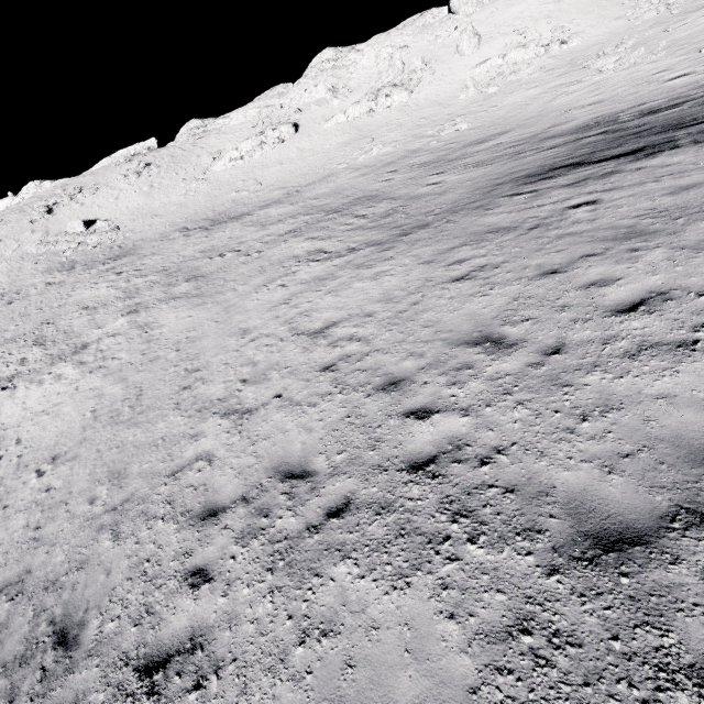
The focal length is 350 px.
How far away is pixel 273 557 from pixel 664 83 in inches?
1375

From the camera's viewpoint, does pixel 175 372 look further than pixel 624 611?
Yes

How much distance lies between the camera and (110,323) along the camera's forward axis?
66.9ft

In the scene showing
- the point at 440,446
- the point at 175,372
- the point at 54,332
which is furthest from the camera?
the point at 54,332

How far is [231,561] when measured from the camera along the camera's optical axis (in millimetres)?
5199

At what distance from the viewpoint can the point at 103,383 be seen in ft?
49.1

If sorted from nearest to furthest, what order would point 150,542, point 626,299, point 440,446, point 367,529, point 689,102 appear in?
1. point 367,529
2. point 440,446
3. point 626,299
4. point 150,542
5. point 689,102

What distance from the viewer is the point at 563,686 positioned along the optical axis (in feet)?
8.70

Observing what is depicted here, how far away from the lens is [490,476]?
4.39 metres

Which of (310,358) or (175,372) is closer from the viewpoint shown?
(310,358)

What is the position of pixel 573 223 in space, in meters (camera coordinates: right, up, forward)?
(5.77, 3.33, 9.16)

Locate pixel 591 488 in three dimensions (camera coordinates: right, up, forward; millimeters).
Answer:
(2554, -1462, 3758)

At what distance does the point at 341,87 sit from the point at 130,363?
54.2 meters

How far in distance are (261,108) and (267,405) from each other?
64.6 metres

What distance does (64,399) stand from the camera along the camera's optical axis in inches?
599

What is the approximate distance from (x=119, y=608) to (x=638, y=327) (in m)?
9.07

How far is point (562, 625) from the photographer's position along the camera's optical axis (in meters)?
2.95

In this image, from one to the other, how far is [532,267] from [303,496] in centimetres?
693

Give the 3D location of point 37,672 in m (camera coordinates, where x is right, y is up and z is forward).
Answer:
(-4.65, -4.74, 5.21)

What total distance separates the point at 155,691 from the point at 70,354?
19.8 metres

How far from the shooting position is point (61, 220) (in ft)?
144

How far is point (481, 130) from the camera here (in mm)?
31281

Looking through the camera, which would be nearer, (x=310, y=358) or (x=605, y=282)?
(x=605, y=282)
